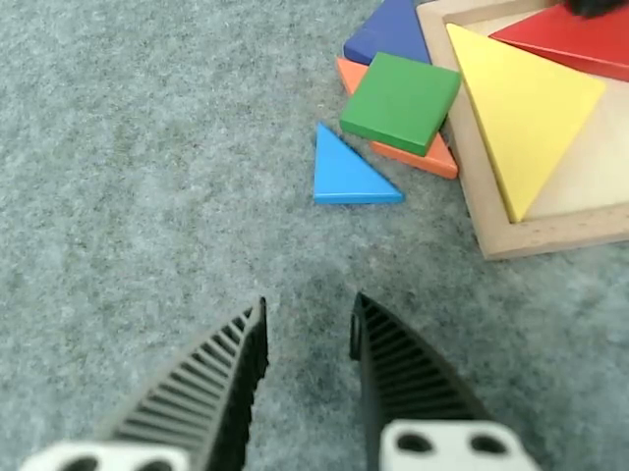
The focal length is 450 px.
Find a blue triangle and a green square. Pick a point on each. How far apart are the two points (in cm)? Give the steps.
Blue triangle: at (345, 172), depth ~ 16.3 cm
Green square: at (401, 97), depth ~ 16.3 cm
Difference in the image plane ~ 3.4 cm
Depth difference = 16.3 - 16.3 = 0.0 cm
Distance = sqrt(difference in the image plane**2 + depth difference**2) = sqrt(3.4**2 + 0.0**2) = 3.4 cm
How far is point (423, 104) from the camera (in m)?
0.160
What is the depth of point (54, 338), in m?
0.157
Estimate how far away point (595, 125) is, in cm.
15.8
